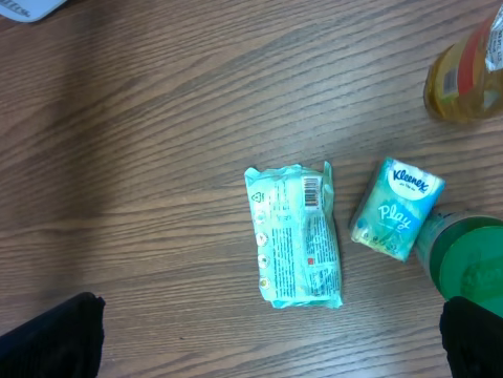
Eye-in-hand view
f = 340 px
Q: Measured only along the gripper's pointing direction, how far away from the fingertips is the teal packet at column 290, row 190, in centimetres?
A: The teal packet at column 290, row 190: 19.3 centimetres.
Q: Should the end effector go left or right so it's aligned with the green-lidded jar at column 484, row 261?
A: For the green-lidded jar at column 484, row 261, it's right.
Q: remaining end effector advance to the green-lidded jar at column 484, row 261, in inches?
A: 4.1 inches forward.
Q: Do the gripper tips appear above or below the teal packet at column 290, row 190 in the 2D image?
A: The gripper tips appear below the teal packet at column 290, row 190 in the 2D image.
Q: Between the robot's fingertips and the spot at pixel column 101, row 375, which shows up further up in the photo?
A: The robot's fingertips are further up in the photo.
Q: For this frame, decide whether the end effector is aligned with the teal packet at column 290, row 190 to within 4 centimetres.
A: nope
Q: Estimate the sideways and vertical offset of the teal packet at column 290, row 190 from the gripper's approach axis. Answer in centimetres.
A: Move 0.8 centimetres right and 5.3 centimetres down.
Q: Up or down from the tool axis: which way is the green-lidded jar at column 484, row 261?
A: It's down in the gripper's frame.
